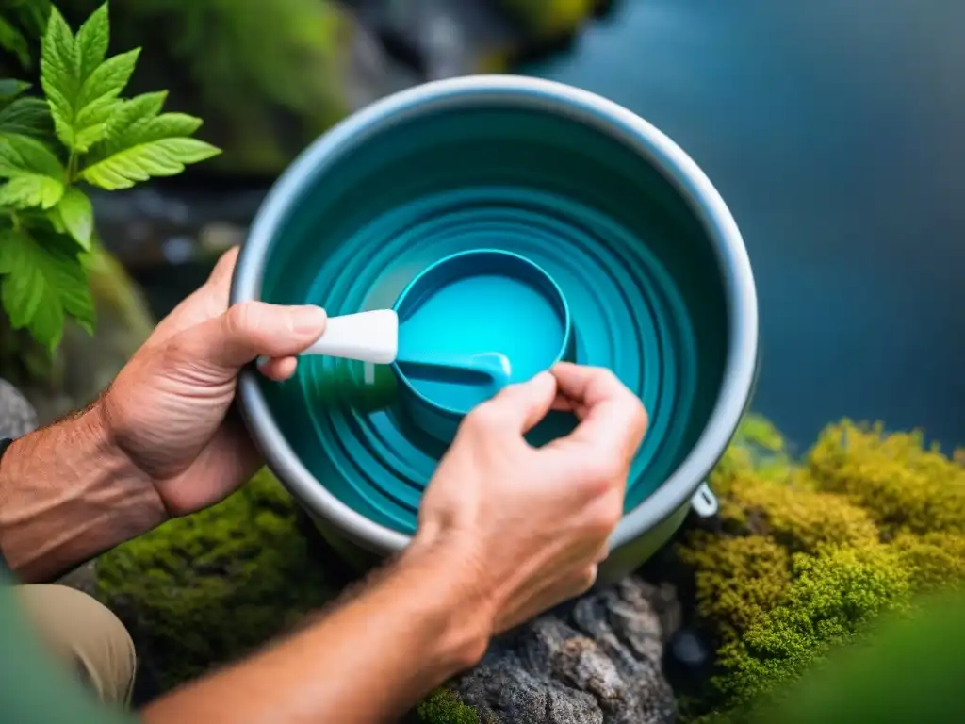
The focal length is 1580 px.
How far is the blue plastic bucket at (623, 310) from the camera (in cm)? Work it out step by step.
Opposite edges: (231, 300), (757, 300)
True size ≈ 27.4 cm
Size in the image = 757 - 231 = 526 px
Distance = focal length * true size / size in the image = 1580 * 27.4 / 526 = 82.3 cm
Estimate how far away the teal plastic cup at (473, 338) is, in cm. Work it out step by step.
Opposite edges: (400, 379), (548, 299)
True size ≈ 8.9 cm
Size in the image = sqrt((548 - 400)^2 + (379 - 299)^2) = 168 px
Distance = focal length * true size / size in the image = 1580 * 8.9 / 168 = 83.7 cm
